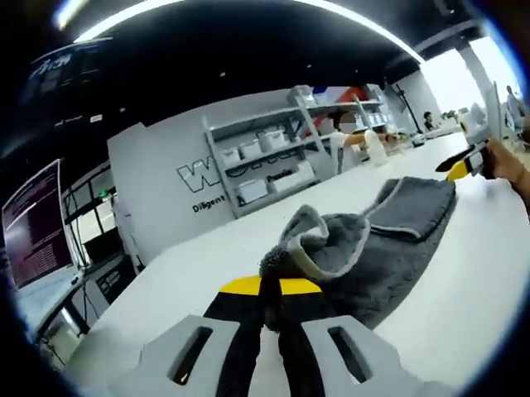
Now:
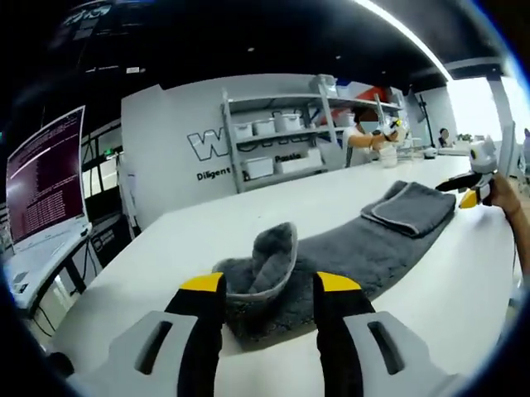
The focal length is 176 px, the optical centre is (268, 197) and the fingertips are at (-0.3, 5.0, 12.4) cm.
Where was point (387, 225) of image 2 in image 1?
[383, 234]
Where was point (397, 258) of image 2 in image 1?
[399, 273]
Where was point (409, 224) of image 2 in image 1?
[408, 228]
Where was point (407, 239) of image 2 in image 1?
[408, 246]
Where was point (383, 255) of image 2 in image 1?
[382, 272]
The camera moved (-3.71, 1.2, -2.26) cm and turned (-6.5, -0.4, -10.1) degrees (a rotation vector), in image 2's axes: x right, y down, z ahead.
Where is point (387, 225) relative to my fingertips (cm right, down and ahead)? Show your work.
In image 1: (383, 234)
Lens distortion: too large to triangulate
Depth ≈ 25.1 cm
Right of the camera ≈ 20.6 cm
Down from the camera ≈ 4.8 cm
Offset = (right, down, depth) - fingertips = (20.6, 4.8, 25.1) - (-0.3, 5.0, 12.4) = (20.9, -0.2, 12.7) cm
Between the fingers? no
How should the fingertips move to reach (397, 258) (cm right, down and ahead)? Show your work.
In image 1: (399, 273)
Lens distortion: too large to triangulate
Depth ≈ 16.9 cm
Right of the camera ≈ 16.4 cm
Down from the camera ≈ 7.7 cm
Offset = (right, down, depth) - fingertips = (16.4, 7.7, 16.9) - (-0.3, 5.0, 12.4) = (16.7, 2.7, 4.5) cm
Between the fingers? no
